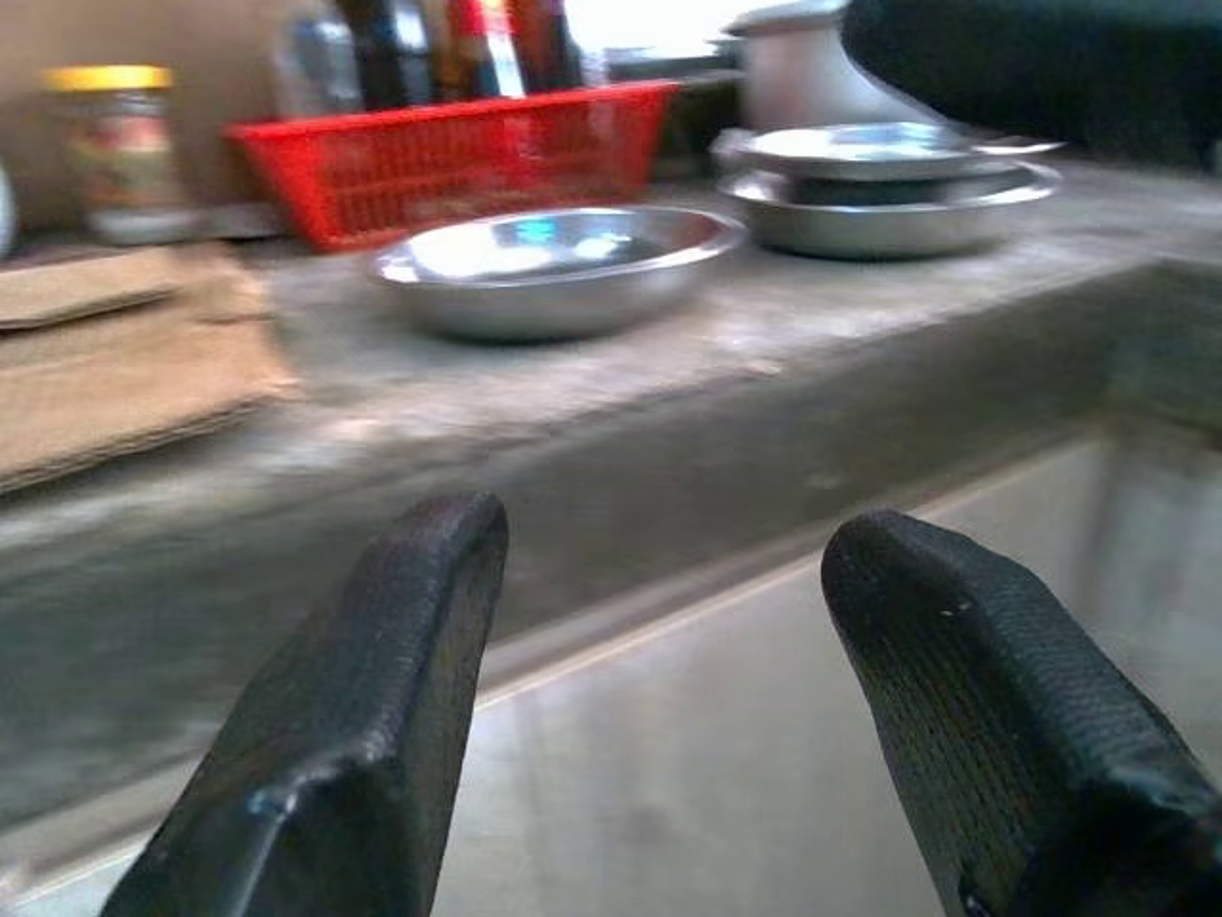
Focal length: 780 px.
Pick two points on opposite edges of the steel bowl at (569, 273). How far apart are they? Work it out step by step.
Actual span ≈ 12.6 cm
Opposite edges: (399, 289), (715, 260)
Span in the image = √((715 - 399)² + (289 - 260)²) = 317 px
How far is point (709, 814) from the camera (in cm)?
36.7
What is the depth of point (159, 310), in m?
0.381
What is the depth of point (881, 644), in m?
0.087
